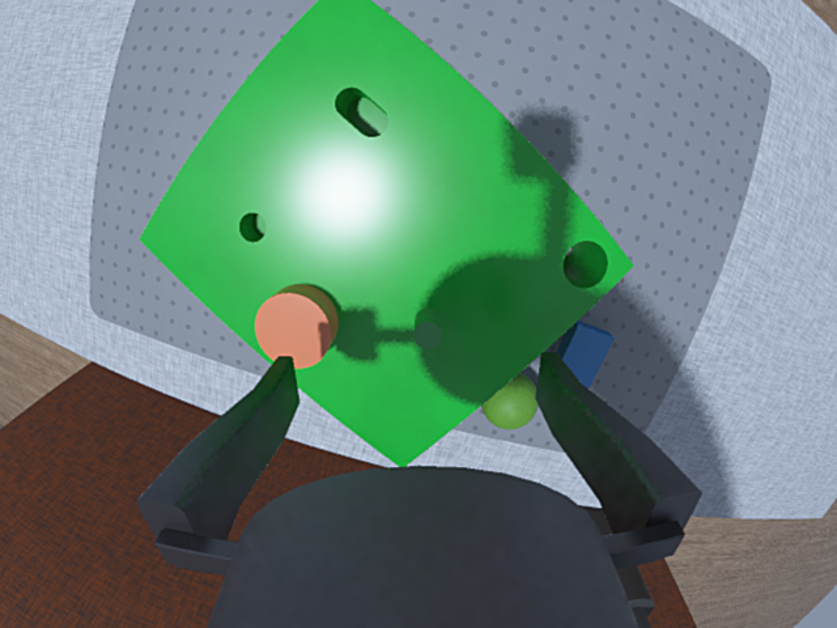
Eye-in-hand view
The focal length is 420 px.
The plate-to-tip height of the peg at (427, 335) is 21 mm.
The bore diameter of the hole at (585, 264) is 25 mm.
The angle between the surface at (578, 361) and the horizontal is 0°.
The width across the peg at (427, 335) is 14 mm.
